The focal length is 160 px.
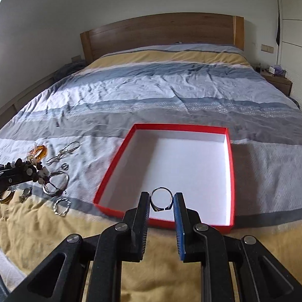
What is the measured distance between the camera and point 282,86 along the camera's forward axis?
3.495ft

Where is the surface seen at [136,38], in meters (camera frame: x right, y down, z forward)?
(-0.176, -1.224, 1.396)

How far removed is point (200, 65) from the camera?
94.6 cm

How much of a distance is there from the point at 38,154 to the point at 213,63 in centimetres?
123.2

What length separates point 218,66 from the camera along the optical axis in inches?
36.56

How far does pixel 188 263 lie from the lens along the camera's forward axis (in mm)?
164

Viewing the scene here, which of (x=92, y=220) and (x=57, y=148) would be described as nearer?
(x=92, y=220)

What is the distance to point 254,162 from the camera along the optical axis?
26.2 centimetres

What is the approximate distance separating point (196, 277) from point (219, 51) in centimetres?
146.9

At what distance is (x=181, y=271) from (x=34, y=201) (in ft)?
1.076

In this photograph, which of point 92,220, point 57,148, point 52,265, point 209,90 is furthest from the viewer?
point 209,90

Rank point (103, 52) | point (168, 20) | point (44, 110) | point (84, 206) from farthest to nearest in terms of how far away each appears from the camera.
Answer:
point (103, 52) → point (168, 20) → point (44, 110) → point (84, 206)

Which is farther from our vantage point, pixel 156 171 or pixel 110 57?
pixel 110 57

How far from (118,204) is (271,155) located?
326 mm

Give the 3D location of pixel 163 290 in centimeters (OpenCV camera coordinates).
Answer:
(1.2, 17.6, 14.0)

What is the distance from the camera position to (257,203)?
0.204m

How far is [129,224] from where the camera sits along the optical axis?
0.079 meters

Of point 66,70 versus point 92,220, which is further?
point 66,70

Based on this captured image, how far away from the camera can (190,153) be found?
312 mm

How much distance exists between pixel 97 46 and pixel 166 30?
0.836m

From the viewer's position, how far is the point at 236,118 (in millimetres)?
392

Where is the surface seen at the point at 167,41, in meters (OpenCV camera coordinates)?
(0.146, -1.156, 1.363)

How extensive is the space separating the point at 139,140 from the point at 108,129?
119 mm
